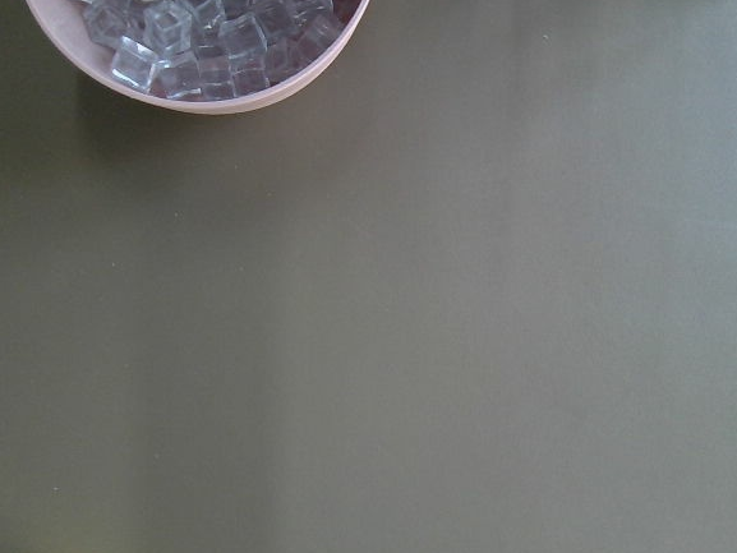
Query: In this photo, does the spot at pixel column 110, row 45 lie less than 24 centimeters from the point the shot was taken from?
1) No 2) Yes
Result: 1)
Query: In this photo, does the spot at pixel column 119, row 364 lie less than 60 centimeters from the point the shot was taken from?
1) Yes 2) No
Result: 1)
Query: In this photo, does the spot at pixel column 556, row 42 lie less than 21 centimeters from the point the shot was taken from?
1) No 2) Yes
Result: 1)
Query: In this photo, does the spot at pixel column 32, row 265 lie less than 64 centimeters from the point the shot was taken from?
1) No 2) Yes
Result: 2)
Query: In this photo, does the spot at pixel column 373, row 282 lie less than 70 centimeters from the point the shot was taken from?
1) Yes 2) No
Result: 1)
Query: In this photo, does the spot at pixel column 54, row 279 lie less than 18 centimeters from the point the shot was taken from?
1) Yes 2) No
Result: 2)
